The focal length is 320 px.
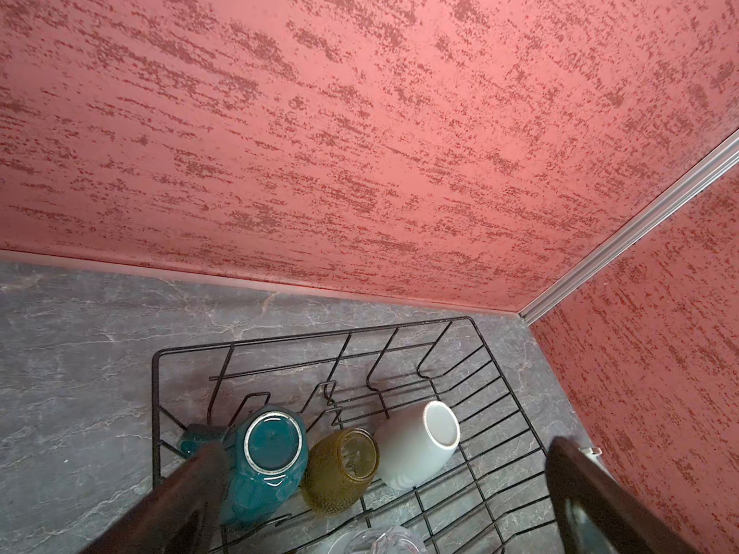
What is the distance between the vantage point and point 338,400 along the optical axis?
1.579ft

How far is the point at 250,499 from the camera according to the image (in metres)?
0.27

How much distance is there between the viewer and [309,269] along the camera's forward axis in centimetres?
57.1

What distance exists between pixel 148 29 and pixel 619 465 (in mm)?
1040

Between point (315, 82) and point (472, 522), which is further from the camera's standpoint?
point (472, 522)

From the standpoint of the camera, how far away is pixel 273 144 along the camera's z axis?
0.39 m

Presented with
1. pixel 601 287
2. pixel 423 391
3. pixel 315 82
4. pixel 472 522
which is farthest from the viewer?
pixel 601 287

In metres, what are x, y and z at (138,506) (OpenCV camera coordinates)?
(-0.049, 0.046, 0.073)

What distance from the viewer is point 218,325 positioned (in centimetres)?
46.7

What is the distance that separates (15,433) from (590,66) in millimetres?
721

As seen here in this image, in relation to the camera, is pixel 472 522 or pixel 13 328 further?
pixel 472 522

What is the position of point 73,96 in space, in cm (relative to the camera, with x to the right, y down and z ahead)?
(-27.7, -15.9, 31.6)

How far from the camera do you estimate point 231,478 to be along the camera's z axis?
26.4 centimetres

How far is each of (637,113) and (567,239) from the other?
27.3cm

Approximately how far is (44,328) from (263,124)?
31.9cm

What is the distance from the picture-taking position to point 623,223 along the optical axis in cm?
69.9

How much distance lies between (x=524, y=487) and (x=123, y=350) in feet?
2.04

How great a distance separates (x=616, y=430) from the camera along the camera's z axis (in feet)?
2.33

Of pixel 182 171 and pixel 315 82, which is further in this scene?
pixel 182 171

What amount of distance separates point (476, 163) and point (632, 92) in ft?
0.78

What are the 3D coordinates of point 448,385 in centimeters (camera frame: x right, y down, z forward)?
(14.9, 18.9, 60.1)

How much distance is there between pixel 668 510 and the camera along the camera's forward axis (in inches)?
24.33

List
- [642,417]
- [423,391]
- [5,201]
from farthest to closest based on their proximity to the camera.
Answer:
[642,417], [423,391], [5,201]
